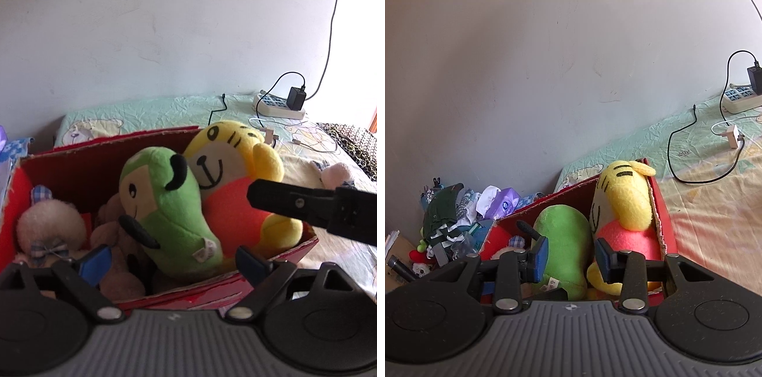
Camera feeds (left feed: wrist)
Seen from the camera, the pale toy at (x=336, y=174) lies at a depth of 37.0 cm.
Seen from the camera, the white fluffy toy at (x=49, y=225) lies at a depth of 18.1 cm.
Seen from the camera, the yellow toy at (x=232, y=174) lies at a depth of 21.5 cm.
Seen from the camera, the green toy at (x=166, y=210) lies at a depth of 16.6 cm.
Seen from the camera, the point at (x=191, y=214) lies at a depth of 16.9 cm.
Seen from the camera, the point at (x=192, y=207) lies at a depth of 17.4 cm.
